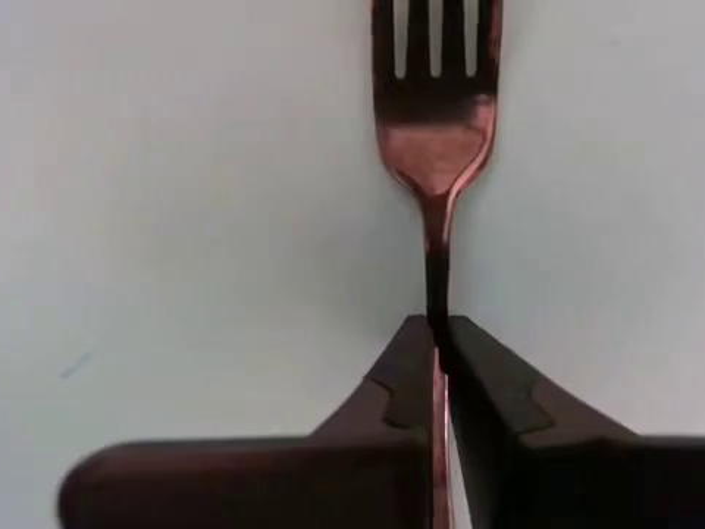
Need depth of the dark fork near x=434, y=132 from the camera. approximately 103 mm
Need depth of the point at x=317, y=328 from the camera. approximately 119 mm
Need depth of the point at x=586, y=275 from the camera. approximately 111 mm
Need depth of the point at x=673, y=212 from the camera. approximately 106 mm
